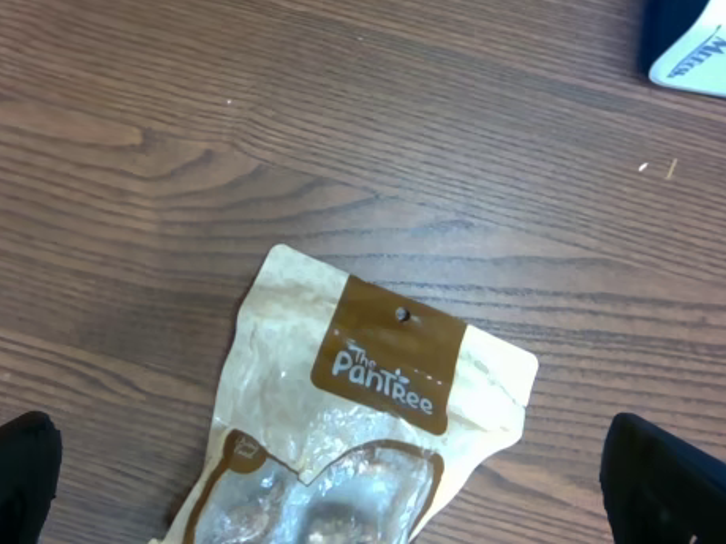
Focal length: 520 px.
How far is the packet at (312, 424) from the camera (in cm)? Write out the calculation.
True size ≈ 13.9 cm
Edge pixels: (217, 392), (467, 477)
Apparent size = √((467 - 217)² + (477 - 392)²) = 264 px
Depth = focal length · true size / apparent size = 520 · 13.9 / 264 = 27.4 cm
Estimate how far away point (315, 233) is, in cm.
28.3
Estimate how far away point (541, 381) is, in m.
0.281
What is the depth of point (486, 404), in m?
0.272
